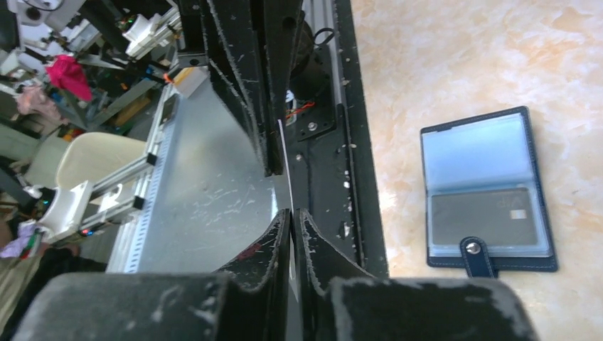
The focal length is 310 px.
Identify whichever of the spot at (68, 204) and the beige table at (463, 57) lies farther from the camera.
The spot at (68, 204)
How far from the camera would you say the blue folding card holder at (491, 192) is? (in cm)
29.4 cm
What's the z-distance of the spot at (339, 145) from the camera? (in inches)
17.6 in
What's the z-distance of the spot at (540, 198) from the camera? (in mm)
274 mm
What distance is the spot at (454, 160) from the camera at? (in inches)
12.6 in
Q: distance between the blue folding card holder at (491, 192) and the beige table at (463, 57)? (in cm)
19.5 cm
